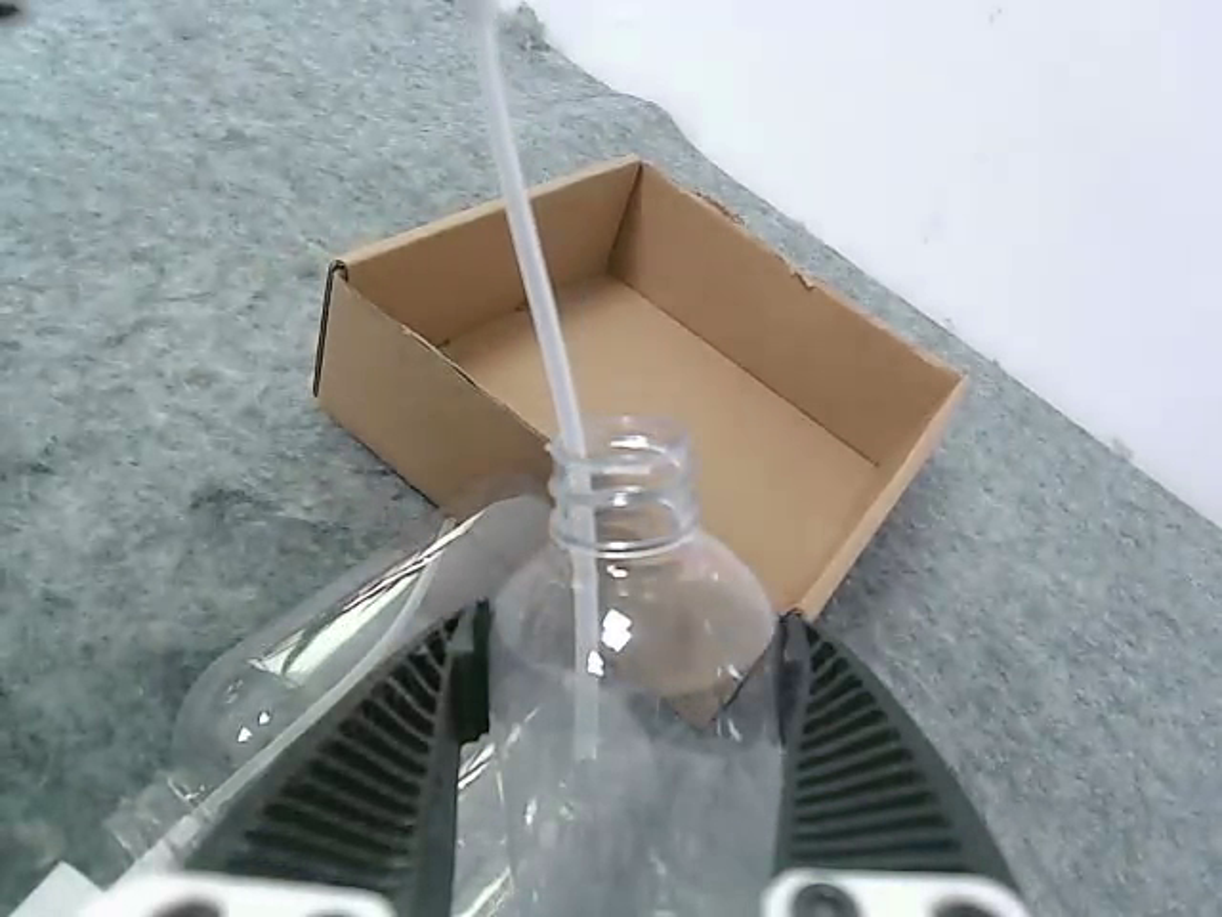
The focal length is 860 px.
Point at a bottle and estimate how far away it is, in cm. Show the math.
Pixel: (655, 822)
Opposite edges: (491, 670), (770, 662)
Size in the image = √((770 - 491)² + (670 - 662)²) = 279 px
Real size ≈ 3.9 cm
Depth = focal length × real size / size in the image = 860 × 3.9 / 279 = 12.0 cm
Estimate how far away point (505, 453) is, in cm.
22.1
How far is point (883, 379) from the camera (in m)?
0.32
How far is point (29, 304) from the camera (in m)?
0.25
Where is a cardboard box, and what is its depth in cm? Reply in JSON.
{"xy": [812, 411], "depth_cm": 34.5}
